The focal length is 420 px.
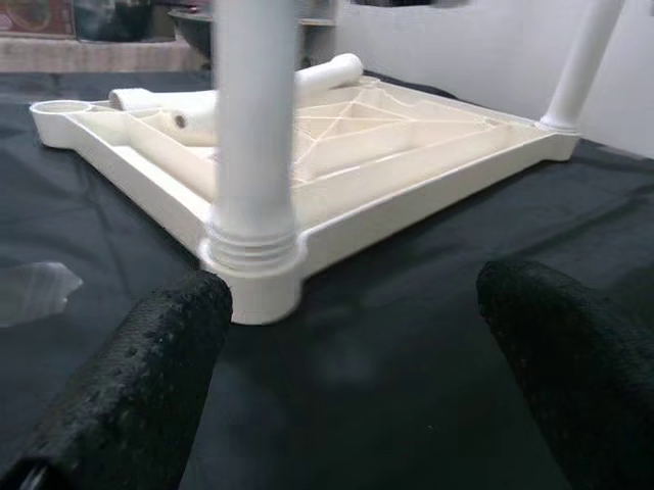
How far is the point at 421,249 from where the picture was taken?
0.306m

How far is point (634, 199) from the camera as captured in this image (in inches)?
17.49

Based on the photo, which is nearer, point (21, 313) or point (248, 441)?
point (248, 441)

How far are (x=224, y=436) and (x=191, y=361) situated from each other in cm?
11.4

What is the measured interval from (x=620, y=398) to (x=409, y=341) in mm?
172

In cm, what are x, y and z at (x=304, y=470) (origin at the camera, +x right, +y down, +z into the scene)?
(-1.1, 9.0, 16.3)

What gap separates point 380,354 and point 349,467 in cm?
6.4

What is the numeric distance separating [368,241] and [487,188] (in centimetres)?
19.6

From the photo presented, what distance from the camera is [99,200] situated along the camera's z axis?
13.19 inches

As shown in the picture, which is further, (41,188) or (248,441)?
(41,188)

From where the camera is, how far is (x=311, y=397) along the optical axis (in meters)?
0.191

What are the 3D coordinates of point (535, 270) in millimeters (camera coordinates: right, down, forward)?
(42, 6, 86)

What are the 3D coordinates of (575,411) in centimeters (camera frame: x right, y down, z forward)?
(4.0, 2.8, 6.7)

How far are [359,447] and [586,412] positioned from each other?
0.413ft

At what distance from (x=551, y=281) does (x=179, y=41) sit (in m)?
1.182

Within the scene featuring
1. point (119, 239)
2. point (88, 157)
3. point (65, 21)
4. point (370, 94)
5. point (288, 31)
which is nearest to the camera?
point (288, 31)

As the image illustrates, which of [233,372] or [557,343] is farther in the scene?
[233,372]

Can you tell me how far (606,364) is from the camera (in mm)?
62

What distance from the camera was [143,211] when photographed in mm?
324

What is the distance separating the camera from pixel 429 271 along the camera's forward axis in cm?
28.6

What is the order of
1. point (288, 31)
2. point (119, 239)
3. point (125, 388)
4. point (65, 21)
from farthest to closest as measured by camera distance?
point (65, 21) → point (119, 239) → point (288, 31) → point (125, 388)

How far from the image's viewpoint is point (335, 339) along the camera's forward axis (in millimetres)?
225

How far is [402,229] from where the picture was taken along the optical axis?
31.4 centimetres
